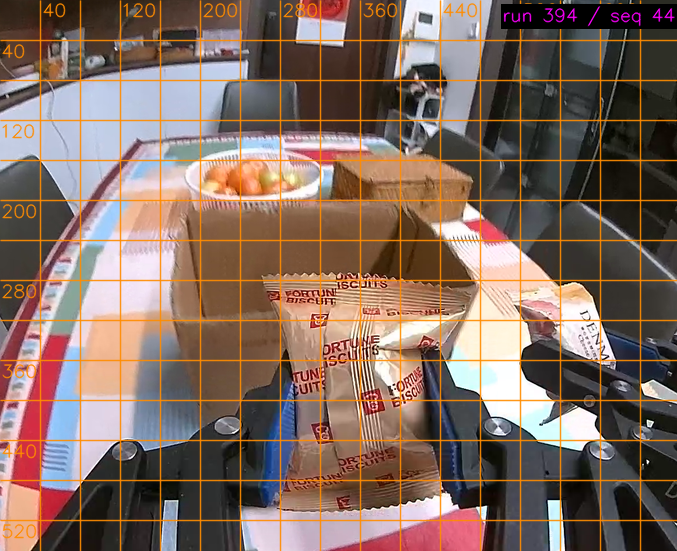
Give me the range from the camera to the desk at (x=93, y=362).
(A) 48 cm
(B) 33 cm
B
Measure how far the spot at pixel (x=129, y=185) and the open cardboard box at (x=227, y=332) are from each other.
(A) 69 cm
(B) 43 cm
A
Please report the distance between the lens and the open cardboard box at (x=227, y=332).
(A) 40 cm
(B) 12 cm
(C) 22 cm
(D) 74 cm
C
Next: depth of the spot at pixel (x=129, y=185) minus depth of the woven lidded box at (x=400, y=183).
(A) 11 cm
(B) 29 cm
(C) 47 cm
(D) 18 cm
A
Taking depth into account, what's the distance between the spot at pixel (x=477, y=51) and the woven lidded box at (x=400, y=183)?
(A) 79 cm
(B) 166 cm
B
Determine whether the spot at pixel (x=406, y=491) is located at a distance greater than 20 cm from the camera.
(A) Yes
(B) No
B
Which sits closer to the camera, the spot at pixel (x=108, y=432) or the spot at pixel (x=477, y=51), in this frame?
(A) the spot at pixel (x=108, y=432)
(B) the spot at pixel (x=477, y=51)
A
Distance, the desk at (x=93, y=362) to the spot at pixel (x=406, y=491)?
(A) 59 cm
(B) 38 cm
B
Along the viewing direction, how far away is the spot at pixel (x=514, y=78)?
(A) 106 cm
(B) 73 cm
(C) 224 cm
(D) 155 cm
D
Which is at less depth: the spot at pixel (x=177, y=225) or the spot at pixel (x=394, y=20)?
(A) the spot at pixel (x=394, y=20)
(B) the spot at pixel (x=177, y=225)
B
